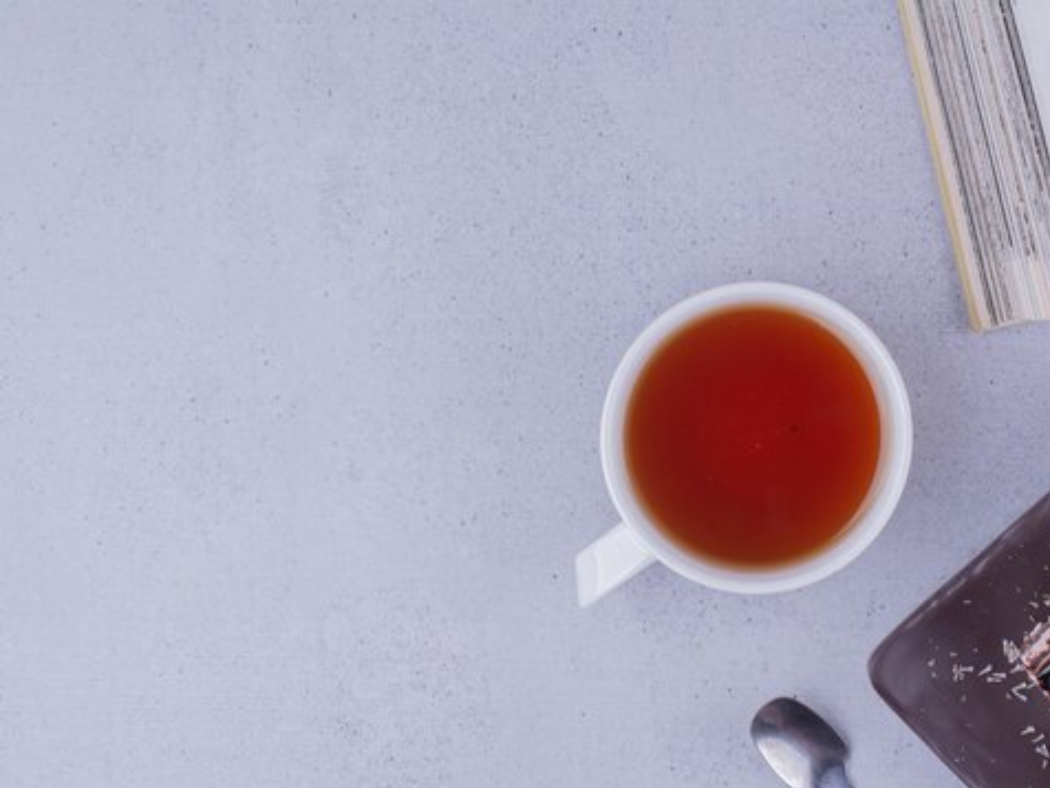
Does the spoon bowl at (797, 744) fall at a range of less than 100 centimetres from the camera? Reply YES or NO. YES
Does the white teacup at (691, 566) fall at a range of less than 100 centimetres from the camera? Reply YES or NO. YES
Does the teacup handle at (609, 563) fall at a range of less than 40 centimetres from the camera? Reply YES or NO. NO
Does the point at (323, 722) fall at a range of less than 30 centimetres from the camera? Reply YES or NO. NO
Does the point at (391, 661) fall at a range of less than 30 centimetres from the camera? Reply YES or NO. NO
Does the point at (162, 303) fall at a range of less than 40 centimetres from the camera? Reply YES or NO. NO
